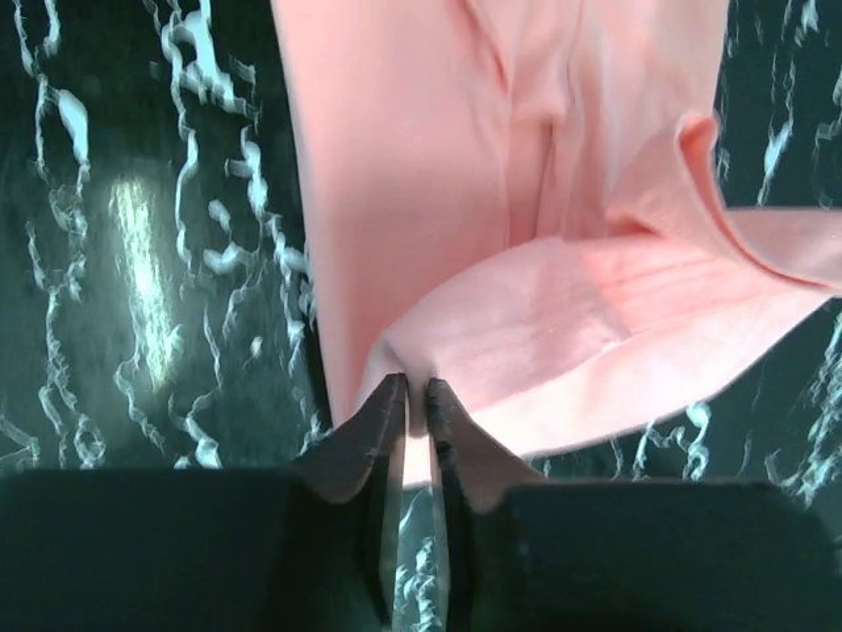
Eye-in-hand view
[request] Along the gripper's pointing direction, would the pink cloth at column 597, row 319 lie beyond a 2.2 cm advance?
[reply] yes
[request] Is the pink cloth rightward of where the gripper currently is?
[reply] yes
